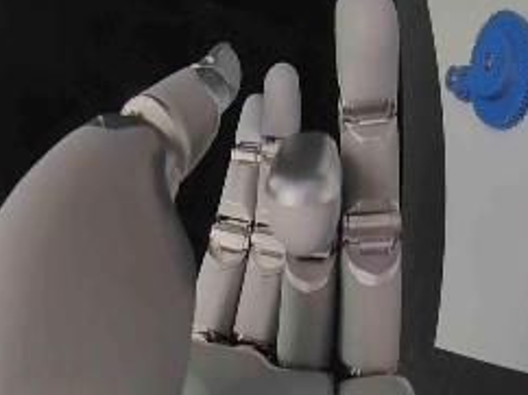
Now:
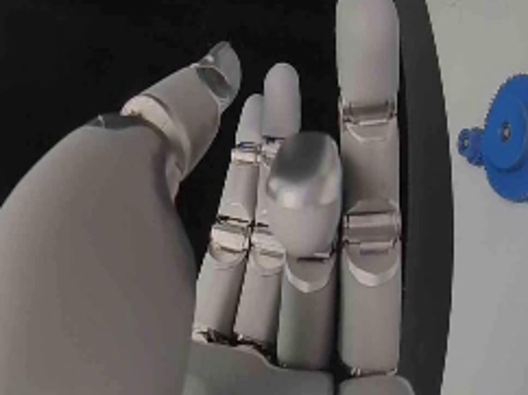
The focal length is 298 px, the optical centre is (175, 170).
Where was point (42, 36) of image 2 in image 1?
[44, 8]
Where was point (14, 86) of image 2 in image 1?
[17, 58]
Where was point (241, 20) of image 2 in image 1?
out of view
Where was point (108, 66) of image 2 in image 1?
[110, 34]
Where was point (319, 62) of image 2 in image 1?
[318, 24]
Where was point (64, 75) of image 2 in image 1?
[67, 44]
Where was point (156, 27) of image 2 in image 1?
out of view
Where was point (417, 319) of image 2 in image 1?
[415, 256]
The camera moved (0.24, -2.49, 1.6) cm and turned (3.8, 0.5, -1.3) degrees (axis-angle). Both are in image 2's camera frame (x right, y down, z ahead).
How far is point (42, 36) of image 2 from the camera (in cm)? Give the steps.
Match in image 1: (44, 8)
Lens distortion: too large to triangulate
Depth by eye ≈ 78.5 cm
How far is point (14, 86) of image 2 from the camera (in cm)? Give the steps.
Match in image 1: (17, 58)
Lens distortion: too large to triangulate
Depth by eye ≈ 76.2 cm
